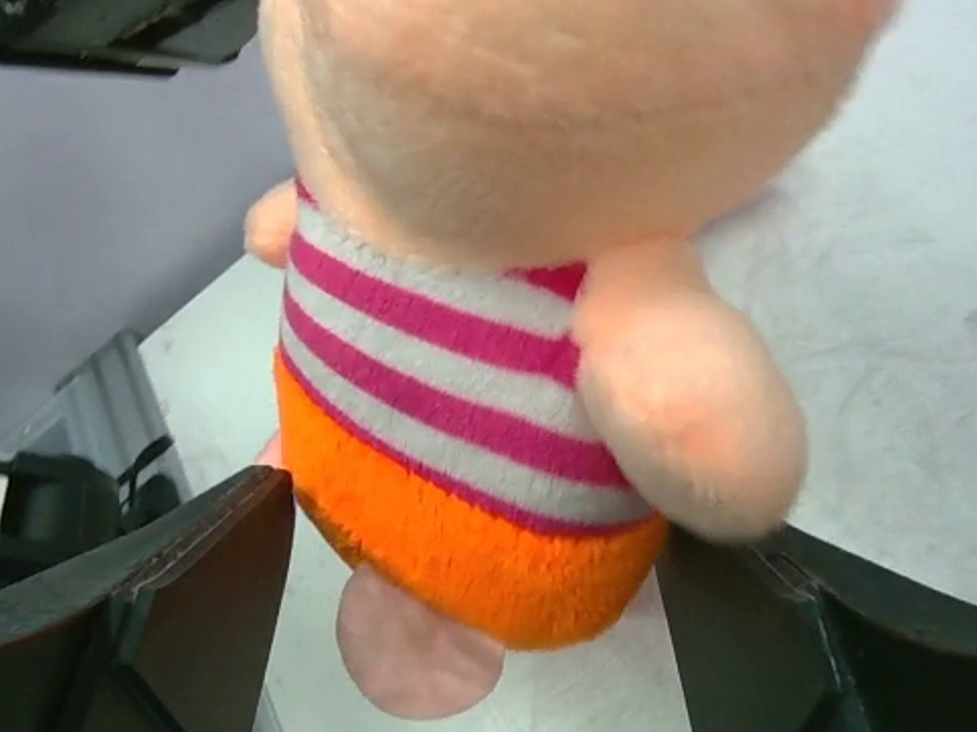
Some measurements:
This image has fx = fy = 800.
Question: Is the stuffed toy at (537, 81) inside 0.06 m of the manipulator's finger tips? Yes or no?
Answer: no

